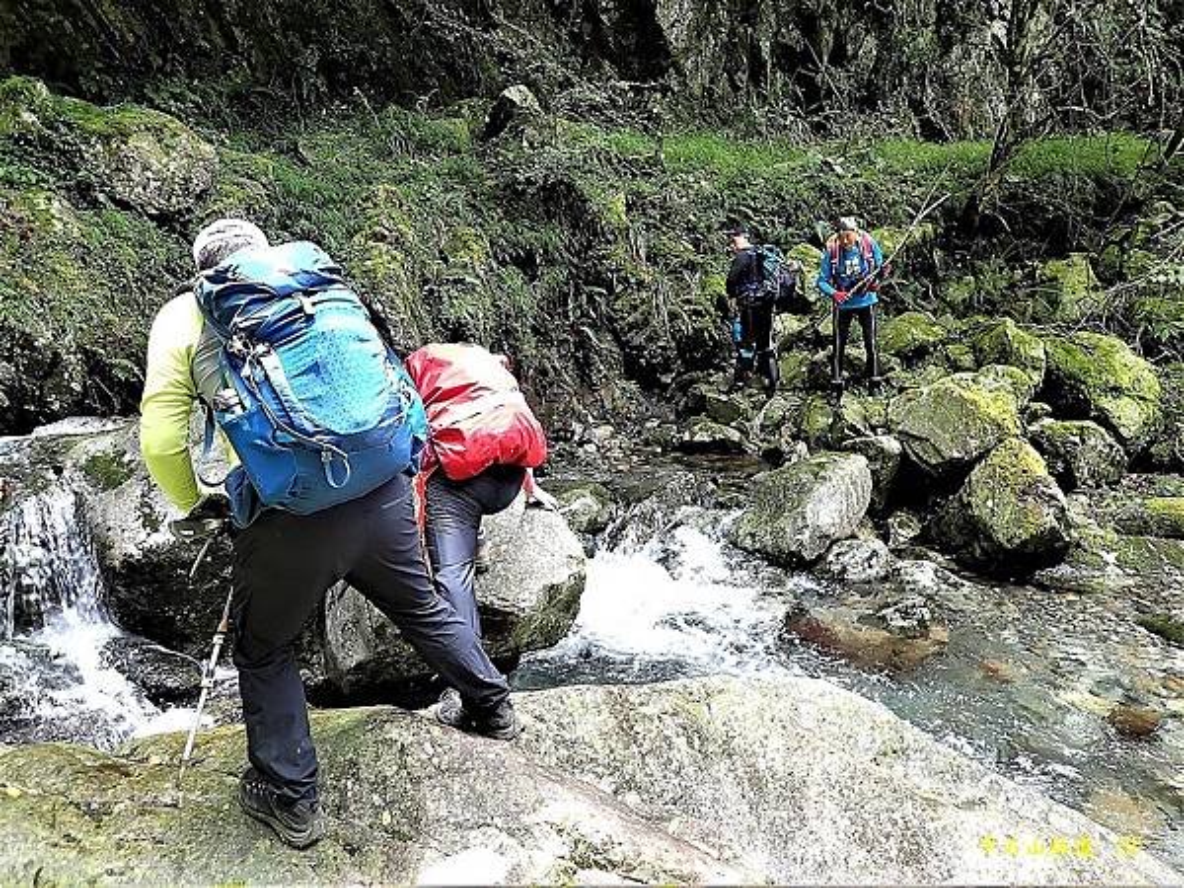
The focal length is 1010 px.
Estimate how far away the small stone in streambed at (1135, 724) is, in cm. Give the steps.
Edges: (1107, 716), (1161, 725)
True span ~ 36.1 cm
Span in the image = sqrt((1161 - 1107)**2 + (725 - 716)**2) = 55 px
Distance from the camera = focal length * true span / span in the image = 1010 * 36.1 / 55 = 662.9 cm
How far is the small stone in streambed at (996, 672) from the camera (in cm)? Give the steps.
Edges: (979, 664), (1018, 677)
True span ~ 29.7 cm
Span in the image = sqrt((1018 - 979)**2 + (677 - 664)**2) = 41 px
Distance from the camera = focal length * true span / span in the image = 1010 * 29.7 / 41 = 731.6 cm
